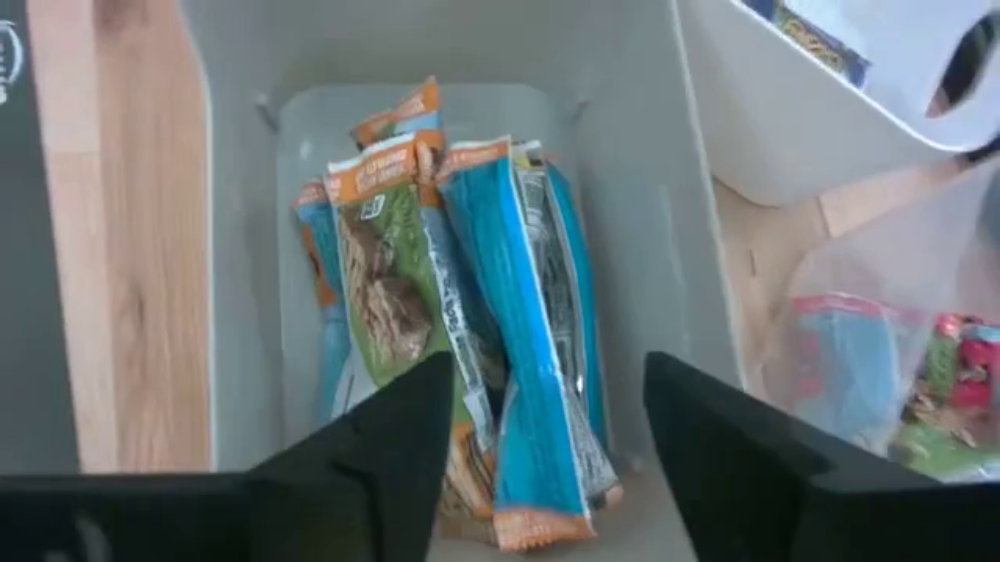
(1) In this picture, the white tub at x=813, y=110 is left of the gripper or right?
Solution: right
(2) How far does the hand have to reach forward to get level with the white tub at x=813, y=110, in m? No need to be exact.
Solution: about 0.09 metres
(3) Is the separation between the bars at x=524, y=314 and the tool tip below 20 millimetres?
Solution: no
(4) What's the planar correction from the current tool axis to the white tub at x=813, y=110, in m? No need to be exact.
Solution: right 0.10 metres, up 0.05 metres
